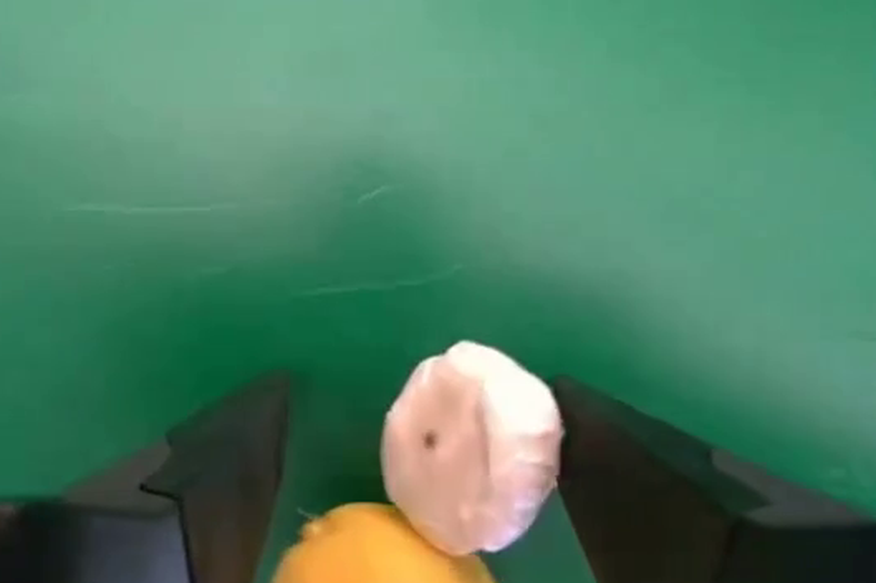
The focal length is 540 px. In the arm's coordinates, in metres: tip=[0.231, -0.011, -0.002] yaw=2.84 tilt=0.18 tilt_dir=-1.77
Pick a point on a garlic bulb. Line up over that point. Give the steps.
Garlic bulb: at (474, 446)
Spot straight below the gripper: (424, 391)
Error right in the picture ≈ 0.007 m
Error up in the picture ≈ -0.003 m
Picture right, in the arm's axes = (cos(yaw), sin(yaw)) = (cos(2.84), sin(2.84)) = (-0.955, 0.297)
Picture up, in the arm's axes = (-sin(yaw), cos(yaw)) = (-0.297, -0.955)
Move = error right * picture right + error up * picture up = 0.007 * (-0.955, 0.297) + (-0.003) * (-0.297, -0.955) = (-0.006, 0.005) m
New position = tip + move = (0.231, -0.011) + (-0.006, 0.005) = (0.225, -0.006) m
Length of the move = sqrt((-0.006)^2 + 0.005^2) = 0.008 m
Lined up to begin with (within 0.02 m)? 0.008 < 0.02, so yes
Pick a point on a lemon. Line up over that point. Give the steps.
Lemon: at (378, 554)
Spot straight below the gripper: (424, 391)
Error right in the picture ≈ -0.008 m
Error up in the picture ≈ -0.024 m
Picture right, in the arm's axes = (cos(yaw), sin(yaw)) = (cos(2.84), sin(2.84)) = (-0.955, 0.297)
Picture up, in the arm's axes = (-sin(yaw), cos(yaw)) = (-0.297, -0.955)
Move = error right * picture right + error up * picture up = -0.008 * (-0.955, 0.297) + (-0.024) * (-0.297, -0.955) = (0.015, 0.021) m
New position = tip + move = (0.231, -0.011) + (0.015, 0.021) = (0.246, 0.010) m
Length of the move = sqrt(0.015^2 + 0.021^2) = 0.026 m
Lined up to begin with (within 0.02 m)? 0.026 >= 0.02, so no
